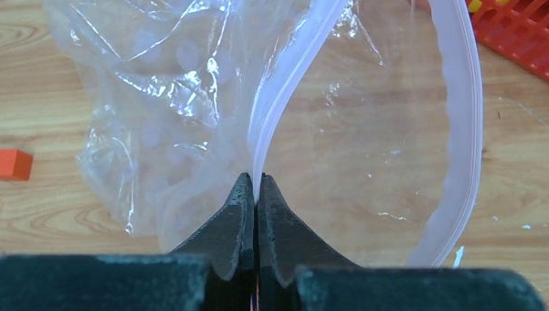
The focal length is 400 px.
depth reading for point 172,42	14 inches
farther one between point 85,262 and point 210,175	point 210,175
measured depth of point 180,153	14 inches
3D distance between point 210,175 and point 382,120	7 inches
